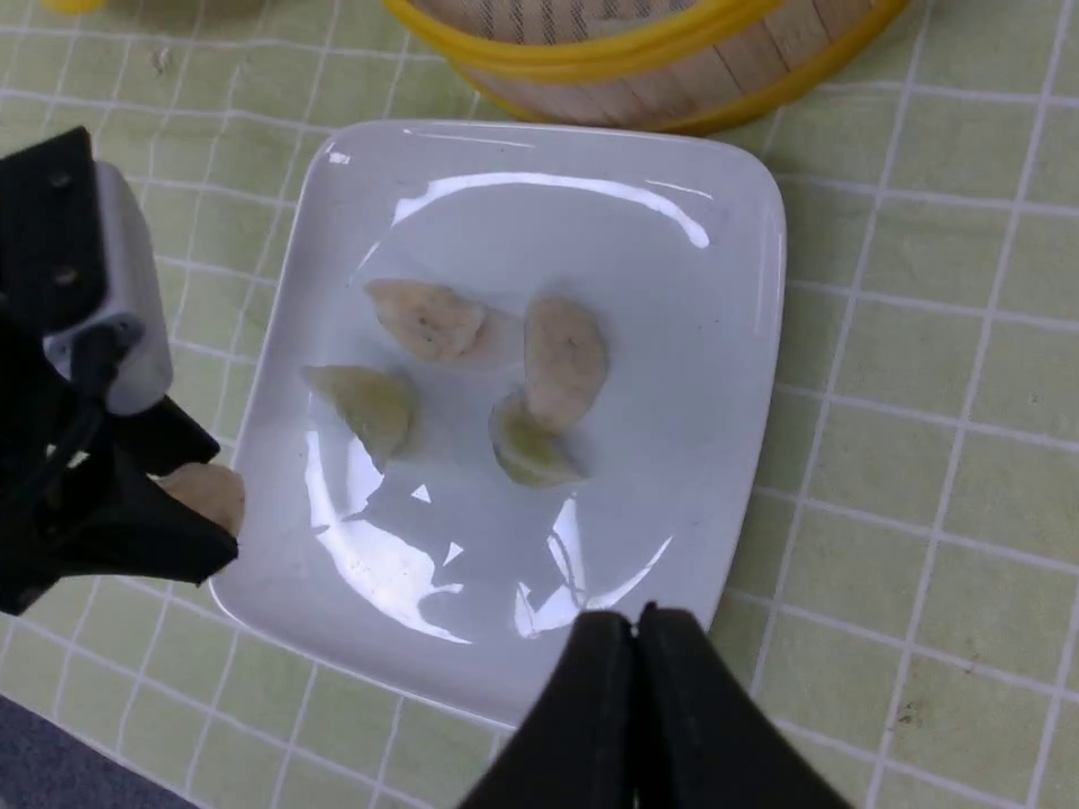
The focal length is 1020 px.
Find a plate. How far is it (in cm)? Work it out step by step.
Location: (713, 281)
Edges: (436, 702), (576, 128)
Size in the image = sqrt((576 - 436)^2 + (702 - 128)^2) = 591 px
Real size ≈ 23.7 cm
Distance from the camera = focal length * real size / size in the image = 1020 * 23.7 / 591 = 40.9 cm
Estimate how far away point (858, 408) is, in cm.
37.0
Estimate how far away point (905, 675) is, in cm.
34.9
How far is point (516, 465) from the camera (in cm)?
40.0
